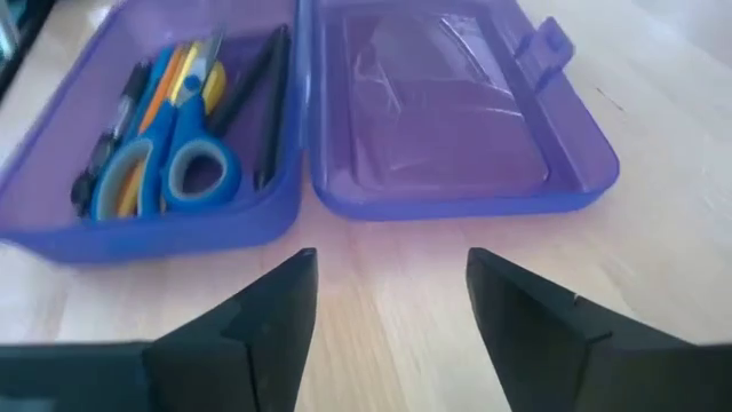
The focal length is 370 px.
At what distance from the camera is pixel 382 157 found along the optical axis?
0.663ft

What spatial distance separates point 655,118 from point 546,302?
0.622 ft

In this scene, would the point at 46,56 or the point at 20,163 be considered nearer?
the point at 20,163

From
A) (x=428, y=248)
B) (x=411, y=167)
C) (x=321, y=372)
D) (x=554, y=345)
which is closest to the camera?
(x=554, y=345)

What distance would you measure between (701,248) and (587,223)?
0.144 feet

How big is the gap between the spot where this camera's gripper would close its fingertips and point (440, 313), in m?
0.053

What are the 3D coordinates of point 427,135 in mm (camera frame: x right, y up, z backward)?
(34, 39, -208)

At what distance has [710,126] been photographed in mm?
192

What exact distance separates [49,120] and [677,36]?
37.2 centimetres

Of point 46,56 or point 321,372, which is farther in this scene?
point 46,56

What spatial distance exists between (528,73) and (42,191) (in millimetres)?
274

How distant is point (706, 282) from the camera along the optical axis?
147mm

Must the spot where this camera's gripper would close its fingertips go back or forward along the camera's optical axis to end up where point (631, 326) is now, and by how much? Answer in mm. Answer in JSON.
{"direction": "back", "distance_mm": 48}

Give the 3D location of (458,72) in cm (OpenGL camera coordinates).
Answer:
(5.9, 8.5, -23.9)

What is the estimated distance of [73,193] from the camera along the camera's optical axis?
0.191 m

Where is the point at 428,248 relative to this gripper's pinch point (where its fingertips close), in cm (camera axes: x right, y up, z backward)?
(1.8, -0.2, -6.0)

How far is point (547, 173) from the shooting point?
18.6 centimetres

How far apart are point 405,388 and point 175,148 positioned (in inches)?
6.26

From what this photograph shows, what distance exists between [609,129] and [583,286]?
0.097 metres

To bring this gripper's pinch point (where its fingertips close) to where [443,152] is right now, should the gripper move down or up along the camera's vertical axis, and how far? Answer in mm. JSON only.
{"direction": "up", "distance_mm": 46}

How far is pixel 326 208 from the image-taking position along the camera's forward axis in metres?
0.188

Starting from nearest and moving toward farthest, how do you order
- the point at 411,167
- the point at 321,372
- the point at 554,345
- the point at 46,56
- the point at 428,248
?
the point at 554,345
the point at 321,372
the point at 428,248
the point at 411,167
the point at 46,56

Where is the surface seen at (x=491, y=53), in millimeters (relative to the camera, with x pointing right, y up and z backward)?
(83, 101, -247)

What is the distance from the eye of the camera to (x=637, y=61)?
0.750 ft

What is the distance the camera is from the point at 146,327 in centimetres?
16.1

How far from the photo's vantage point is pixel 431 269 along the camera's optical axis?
16.3cm

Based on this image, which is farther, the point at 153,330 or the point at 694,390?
the point at 153,330
